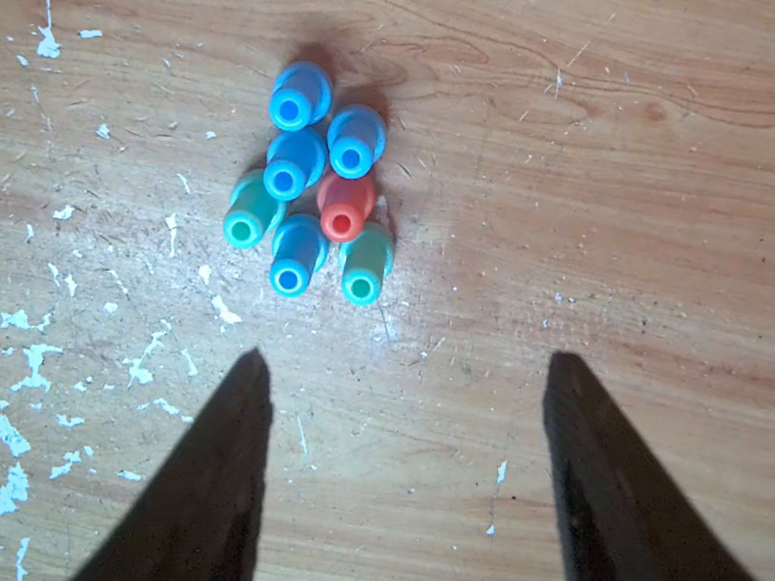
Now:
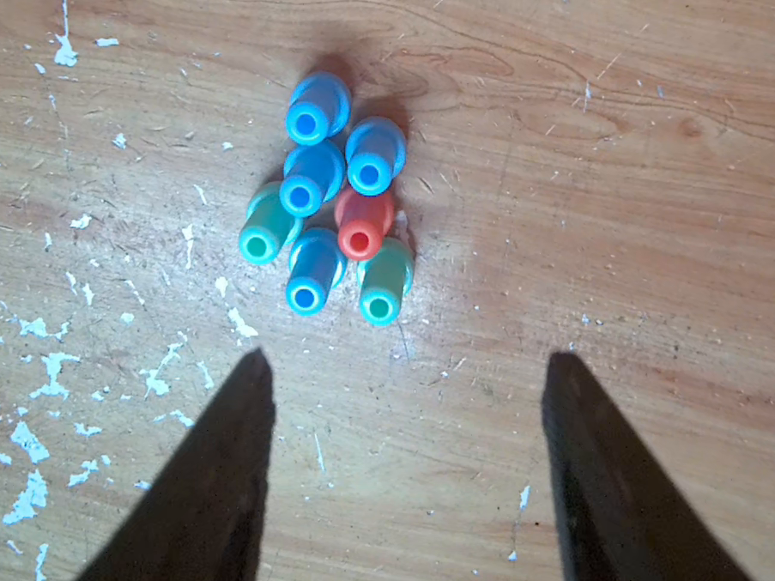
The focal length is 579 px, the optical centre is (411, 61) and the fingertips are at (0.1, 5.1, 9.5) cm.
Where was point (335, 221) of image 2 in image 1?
[317, 206]
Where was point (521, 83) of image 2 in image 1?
[496, 71]
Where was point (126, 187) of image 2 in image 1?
[109, 177]
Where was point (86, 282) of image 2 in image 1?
[69, 273]
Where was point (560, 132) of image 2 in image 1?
[533, 118]
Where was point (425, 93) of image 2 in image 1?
[403, 81]
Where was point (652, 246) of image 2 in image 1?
[621, 226]
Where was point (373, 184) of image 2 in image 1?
[355, 168]
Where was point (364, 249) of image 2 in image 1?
[346, 231]
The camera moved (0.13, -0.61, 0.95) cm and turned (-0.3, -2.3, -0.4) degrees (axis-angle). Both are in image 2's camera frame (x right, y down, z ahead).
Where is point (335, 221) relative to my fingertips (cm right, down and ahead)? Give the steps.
In image 1: (317, 206)
Lens distortion: small
With the camera's turn undone = (317, 206) rotated by (0.3, 2.3, 0.4) degrees = (340, 201)
Parallax in y = 201 − 221 = -20 px
Pixels from centre = 201 − 61 = 140 px
Depth = (focal length × move down − pixels from centre × move ahead) ÷ parallax = (579 × (-0.61) − 140 × 0.95) ÷ (-20) = (-353.19 − 133) ÷ (-20) = -486.19 ÷ (-20) = 24.3 cm
Right of the camera ≈ -3.2 cm
Down from the camera ≈ 6.3 cm
From the fingertips = (right, down, depth) − fingertips = (-3.2, 6.3, 24.3) − (0.1, 5.1, 9.5) = (-3.3, 1.2, 14.8) cm
Would the fingertips close on that exact spot? no
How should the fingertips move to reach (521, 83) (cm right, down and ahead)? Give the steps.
In image 1: (496, 71)
Lens distortion: small
With the camera's turn undone = (496, 71) rotated by (0.3, 2.3, 0.4) degrees = (520, 69)
Parallax in y = 69 − 83 = -14 px
Pixels from centre = 69 − 61 = 8 px
Depth = (focal length × move down − pixels from centre × move ahead) ÷ parallax = (579 × (-0.61) − 8 × 0.95) ÷ (-14) = (-353.19 − 7.6) ÷ (-14) = -360.79 ÷ (-14) = 25.8 cm
Right of the camera = (x − centre x) × depth ÷ focal length = (521 − 411) × 25.8 ÷ 579 = 4.9 cm
Down from the camera = (y − centre y) × depth ÷ focal length = (83 − 61) × 25.8 ÷ 579 = 1.0 cm
From the fingertips = (right, down, depth) − fingertips = (4.9, 1.0, 25.8) − (0.1, 5.1, 9.5) = (4.8, -4.1, 16.3) cm
Would the fingertips close on that exact spot? no
